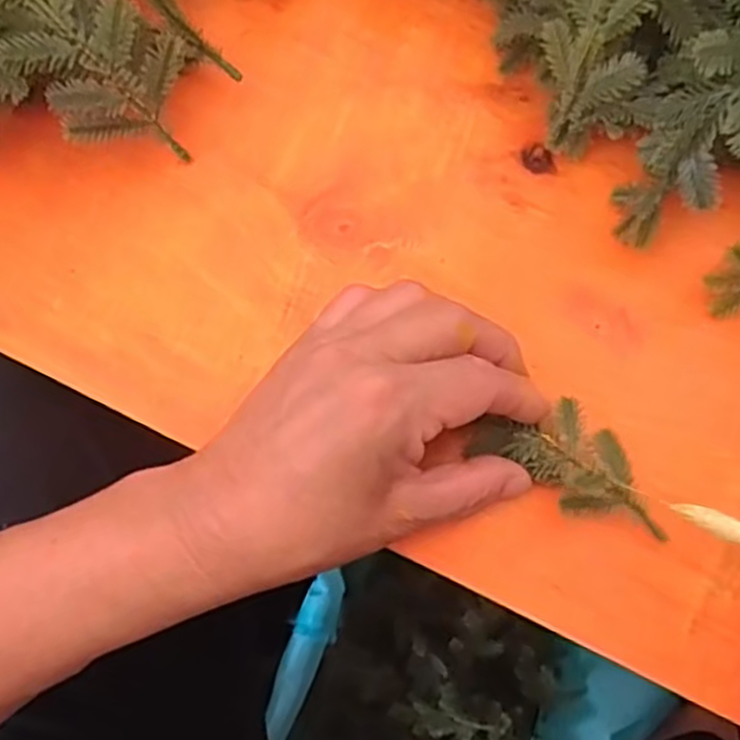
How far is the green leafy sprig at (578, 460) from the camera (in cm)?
28.8
